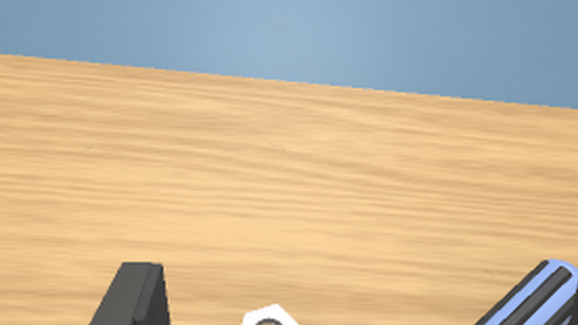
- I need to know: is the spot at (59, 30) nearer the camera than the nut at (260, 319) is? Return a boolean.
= false
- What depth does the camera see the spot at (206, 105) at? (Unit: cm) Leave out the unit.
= 26.1
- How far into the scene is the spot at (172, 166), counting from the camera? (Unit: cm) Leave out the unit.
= 24.9
